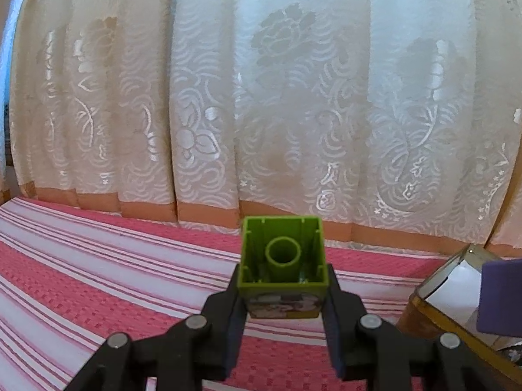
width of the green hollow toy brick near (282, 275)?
My estimate is 1.2 in.

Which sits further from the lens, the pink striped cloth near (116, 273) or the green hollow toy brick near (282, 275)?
It would be the pink striped cloth.

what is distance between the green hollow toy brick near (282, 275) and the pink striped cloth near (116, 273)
My estimate is 9.4 in.

